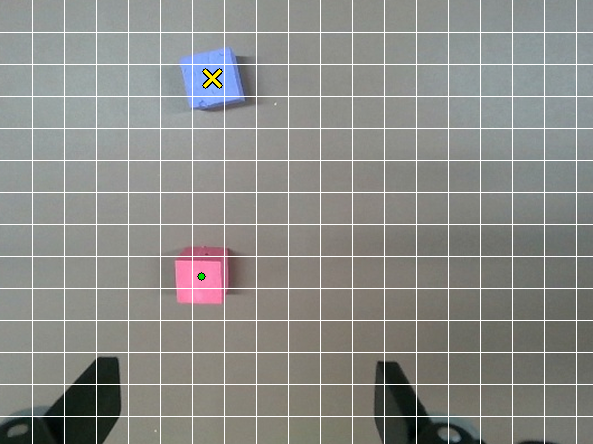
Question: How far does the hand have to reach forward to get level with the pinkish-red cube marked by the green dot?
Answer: 15.5 in

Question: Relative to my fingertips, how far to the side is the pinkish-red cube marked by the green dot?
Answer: Left 3.3 in

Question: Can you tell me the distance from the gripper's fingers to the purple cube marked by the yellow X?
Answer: 16.4 in

